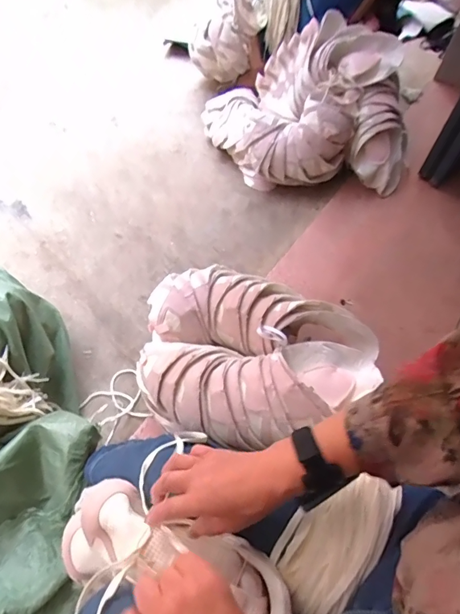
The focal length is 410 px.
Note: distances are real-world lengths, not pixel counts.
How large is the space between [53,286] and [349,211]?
3.168 feet

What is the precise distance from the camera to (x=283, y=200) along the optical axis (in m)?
1.438

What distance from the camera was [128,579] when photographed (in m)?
0.419

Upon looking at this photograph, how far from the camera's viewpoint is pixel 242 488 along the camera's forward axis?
373 millimetres

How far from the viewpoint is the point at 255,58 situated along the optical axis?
1.660 meters

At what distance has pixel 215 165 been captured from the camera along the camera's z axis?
1.518 m

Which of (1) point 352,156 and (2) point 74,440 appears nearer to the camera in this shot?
(2) point 74,440

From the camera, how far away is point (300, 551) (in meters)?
0.423

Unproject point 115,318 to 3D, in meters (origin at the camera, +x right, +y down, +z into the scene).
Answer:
(-0.314, 0.031, 1.115)

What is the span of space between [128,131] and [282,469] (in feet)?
5.237

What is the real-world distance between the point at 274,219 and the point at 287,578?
113.3 centimetres

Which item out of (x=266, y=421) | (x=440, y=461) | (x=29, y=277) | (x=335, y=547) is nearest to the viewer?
(x=440, y=461)

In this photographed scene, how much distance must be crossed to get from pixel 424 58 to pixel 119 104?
1.630m

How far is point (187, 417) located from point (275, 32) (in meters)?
1.499

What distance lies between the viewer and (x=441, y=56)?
2124mm

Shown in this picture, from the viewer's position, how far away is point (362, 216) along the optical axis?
135.2 centimetres

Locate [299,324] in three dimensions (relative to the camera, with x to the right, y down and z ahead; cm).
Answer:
(14.4, 3.8, 84.8)

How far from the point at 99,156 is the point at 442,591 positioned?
1.582 metres

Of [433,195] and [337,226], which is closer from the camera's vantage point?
[337,226]

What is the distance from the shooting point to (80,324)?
3.580 ft

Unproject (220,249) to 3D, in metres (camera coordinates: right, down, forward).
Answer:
(-0.029, -0.175, 1.249)

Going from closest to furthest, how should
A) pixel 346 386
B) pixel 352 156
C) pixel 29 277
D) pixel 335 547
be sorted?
pixel 335 547 → pixel 346 386 → pixel 29 277 → pixel 352 156
